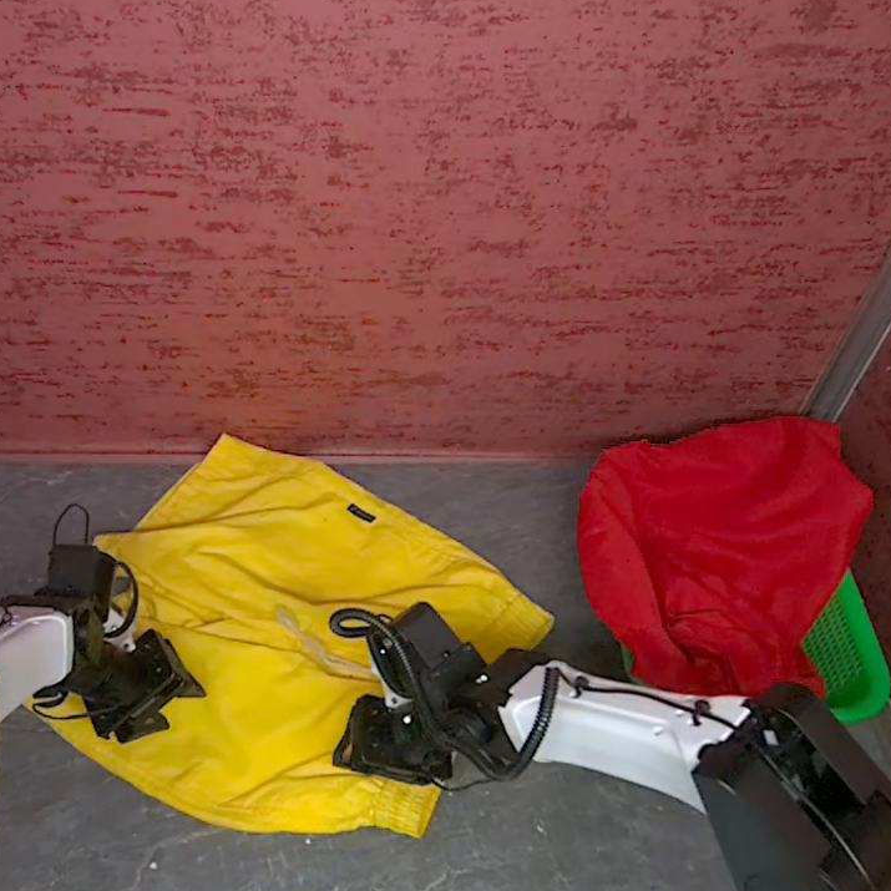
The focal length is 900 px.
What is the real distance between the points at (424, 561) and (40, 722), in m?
0.489
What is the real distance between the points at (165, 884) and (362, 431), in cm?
64.6
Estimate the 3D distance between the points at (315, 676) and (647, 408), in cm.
58.8
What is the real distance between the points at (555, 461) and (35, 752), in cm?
78.8
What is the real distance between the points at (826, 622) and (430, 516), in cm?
47.0
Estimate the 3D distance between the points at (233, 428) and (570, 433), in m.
0.460
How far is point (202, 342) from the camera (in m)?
1.118
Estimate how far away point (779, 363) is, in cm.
114.8
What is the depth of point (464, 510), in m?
1.192
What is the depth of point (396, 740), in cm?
81.1
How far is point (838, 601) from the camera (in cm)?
99.9
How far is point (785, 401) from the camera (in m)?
1.202
